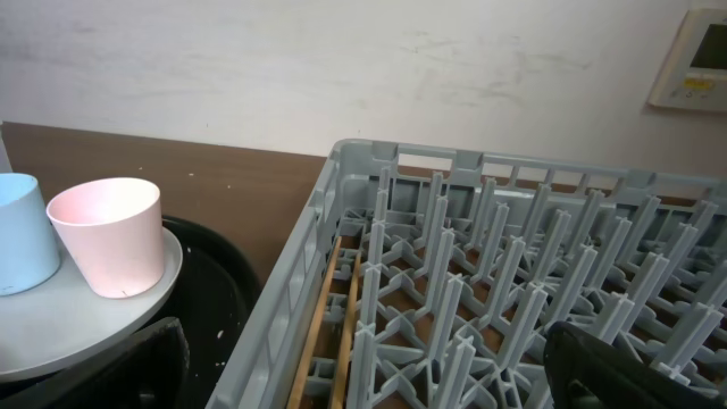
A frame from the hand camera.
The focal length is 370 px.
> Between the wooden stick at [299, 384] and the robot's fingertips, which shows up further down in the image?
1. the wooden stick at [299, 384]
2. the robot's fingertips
1
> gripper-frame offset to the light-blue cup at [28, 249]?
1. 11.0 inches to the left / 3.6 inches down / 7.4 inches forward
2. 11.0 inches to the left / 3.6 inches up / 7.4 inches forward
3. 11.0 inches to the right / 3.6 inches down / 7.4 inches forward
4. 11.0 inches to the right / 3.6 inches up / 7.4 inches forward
1
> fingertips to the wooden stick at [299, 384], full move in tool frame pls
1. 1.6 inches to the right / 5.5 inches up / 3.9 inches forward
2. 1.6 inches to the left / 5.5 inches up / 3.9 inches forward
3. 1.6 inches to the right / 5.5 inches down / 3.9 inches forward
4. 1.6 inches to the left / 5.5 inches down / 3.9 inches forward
4
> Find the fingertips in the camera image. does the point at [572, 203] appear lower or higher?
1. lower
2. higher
2
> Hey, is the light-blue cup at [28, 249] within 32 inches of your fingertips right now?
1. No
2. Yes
2
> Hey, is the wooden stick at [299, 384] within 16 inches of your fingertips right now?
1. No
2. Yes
2
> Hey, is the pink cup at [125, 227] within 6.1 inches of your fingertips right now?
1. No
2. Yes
1
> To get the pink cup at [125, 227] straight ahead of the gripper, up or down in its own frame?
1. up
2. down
2
